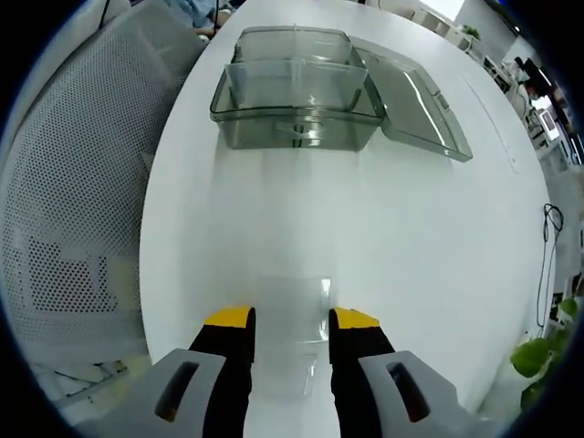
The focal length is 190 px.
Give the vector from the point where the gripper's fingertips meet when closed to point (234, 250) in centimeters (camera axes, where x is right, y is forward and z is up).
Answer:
(-4.3, 0.1, 4.3)

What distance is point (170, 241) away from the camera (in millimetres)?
126

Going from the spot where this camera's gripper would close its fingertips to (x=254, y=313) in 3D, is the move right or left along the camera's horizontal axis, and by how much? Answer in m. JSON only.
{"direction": "left", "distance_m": 0.027}

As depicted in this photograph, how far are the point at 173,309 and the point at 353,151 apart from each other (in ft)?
0.622

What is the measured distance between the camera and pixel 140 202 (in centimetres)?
13.6

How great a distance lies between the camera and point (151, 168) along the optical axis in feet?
0.467

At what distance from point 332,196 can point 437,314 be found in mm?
140

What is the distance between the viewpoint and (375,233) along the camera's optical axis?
5.21 inches

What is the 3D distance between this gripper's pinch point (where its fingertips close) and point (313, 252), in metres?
0.043

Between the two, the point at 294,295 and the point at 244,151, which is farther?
the point at 244,151

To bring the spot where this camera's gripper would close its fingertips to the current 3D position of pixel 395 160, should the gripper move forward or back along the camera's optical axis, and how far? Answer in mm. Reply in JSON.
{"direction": "forward", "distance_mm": 21}

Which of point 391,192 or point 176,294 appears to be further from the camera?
point 391,192

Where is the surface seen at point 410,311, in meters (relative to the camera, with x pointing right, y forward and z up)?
(0.092, 0.120, -0.070)

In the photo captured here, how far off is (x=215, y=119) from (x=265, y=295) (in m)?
0.116

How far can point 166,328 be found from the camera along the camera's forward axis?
0.363 ft

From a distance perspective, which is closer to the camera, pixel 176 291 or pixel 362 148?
pixel 176 291

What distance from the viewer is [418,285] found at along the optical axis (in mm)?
125

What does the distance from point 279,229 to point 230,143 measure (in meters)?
0.075

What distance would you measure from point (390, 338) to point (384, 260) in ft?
0.210

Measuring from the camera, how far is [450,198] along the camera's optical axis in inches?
5.60

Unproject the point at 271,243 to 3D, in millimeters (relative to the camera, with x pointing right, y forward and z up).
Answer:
(-14, 128, -13)

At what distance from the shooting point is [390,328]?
117 mm

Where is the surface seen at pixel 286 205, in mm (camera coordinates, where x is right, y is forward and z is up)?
(-5, 134, 12)

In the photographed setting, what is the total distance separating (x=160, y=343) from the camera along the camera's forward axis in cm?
10.7

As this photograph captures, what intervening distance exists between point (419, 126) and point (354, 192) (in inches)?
3.65
